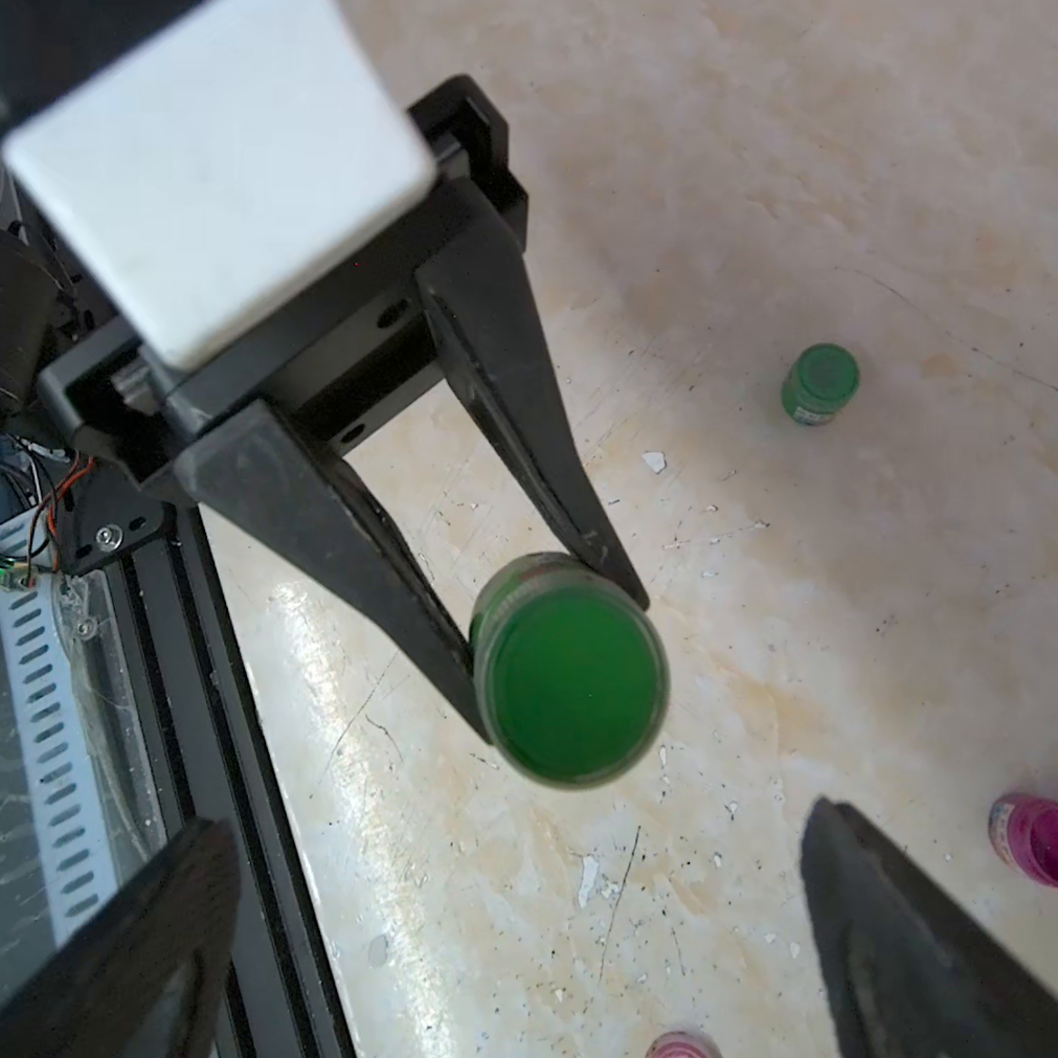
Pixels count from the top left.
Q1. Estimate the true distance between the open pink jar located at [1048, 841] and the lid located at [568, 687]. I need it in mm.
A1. They're about 320 mm apart.

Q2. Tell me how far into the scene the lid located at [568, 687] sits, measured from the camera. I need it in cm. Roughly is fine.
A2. The depth is 12 cm.

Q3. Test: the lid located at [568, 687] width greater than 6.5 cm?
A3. No

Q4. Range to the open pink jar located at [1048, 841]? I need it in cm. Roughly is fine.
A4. Its depth is about 31 cm.

